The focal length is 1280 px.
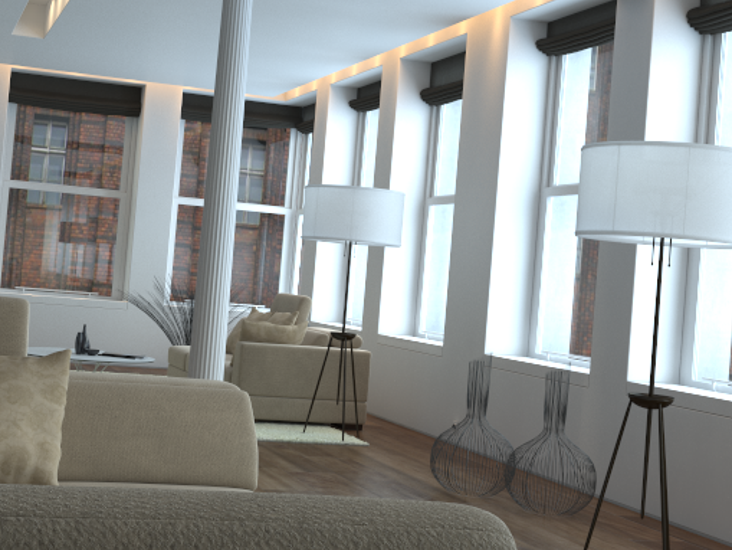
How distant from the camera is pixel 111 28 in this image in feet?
33.7

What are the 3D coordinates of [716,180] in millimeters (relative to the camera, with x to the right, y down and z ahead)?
(1337, -363, 4979)

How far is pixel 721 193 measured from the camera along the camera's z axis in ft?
16.4

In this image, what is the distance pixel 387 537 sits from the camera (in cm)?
83

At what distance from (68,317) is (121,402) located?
30.5 ft

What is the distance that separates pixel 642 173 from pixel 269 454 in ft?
11.8

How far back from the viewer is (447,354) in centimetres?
937

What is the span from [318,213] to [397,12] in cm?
156

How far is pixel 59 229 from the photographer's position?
13.4 m

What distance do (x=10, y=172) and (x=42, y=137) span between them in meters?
0.50

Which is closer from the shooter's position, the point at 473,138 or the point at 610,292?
the point at 610,292

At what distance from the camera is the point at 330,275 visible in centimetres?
1253

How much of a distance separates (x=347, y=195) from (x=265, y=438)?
5.57ft

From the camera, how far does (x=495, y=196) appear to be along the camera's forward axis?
29.0 ft

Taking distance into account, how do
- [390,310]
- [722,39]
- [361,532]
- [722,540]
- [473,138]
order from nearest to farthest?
[361,532]
[722,540]
[722,39]
[473,138]
[390,310]

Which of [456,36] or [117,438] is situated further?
[456,36]

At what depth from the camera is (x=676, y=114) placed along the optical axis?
721 cm

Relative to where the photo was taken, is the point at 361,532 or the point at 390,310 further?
the point at 390,310

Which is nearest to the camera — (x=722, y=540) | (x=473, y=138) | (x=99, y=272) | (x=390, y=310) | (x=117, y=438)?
(x=117, y=438)

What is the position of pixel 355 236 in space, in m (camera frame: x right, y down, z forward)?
(-0.07, -0.26, 8.51)

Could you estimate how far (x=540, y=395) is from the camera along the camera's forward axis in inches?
316

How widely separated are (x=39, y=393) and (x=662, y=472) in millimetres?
2537

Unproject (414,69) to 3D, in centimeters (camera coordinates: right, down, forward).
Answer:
(41, -174, 1080)
